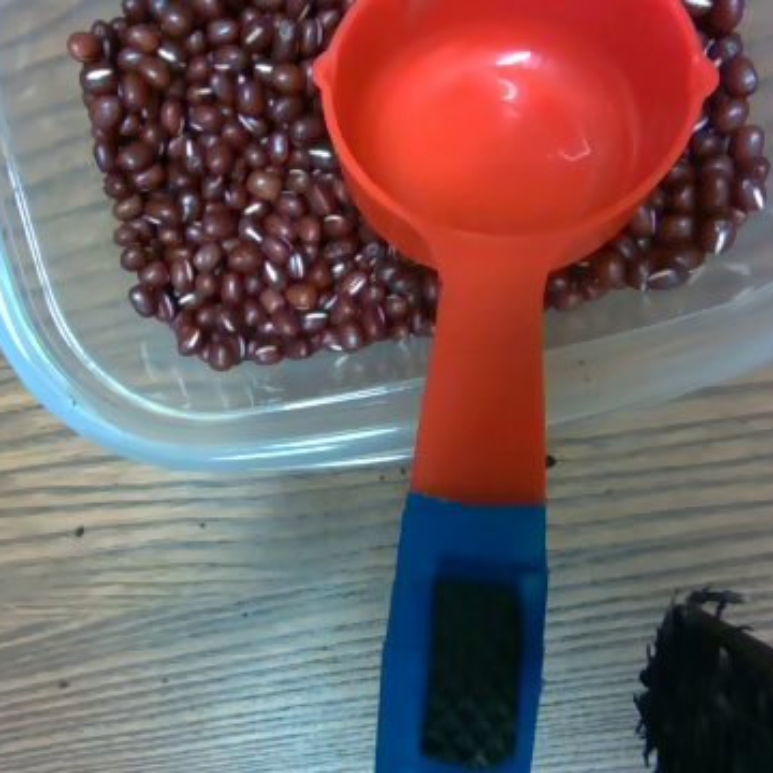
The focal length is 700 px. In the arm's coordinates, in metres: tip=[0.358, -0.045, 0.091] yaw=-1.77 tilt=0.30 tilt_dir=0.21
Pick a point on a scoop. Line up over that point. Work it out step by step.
Scoop: at (507, 129)
Where the gripper would land: (362, 456)
Error right in the picture ≈ 0.029 m
Error up in the picture ≈ 0.078 m
Picture right, in the arm's axes = (cos(yaw), sin(yaw)) = (cos(-1.77), sin(-1.77)) = (-0.198, -0.980)
Picture up, in the arm's axes = (-sin(yaw), cos(yaw)) = (0.980, -0.198)
Move = error right × picture right + error up × picture up = 0.029 × (-0.198, -0.980) + 0.078 × (0.980, -0.198) = (0.071, -0.044) m
Target = tip + move = (0.358, -0.045) + (0.071, -0.044) = (0.429, -0.089) m
Distance to move = √(0.071² + (-0.044)²) = 0.084 m
Lined up already (within 0.02 m)? 0.084 ≥ 0.02, so no
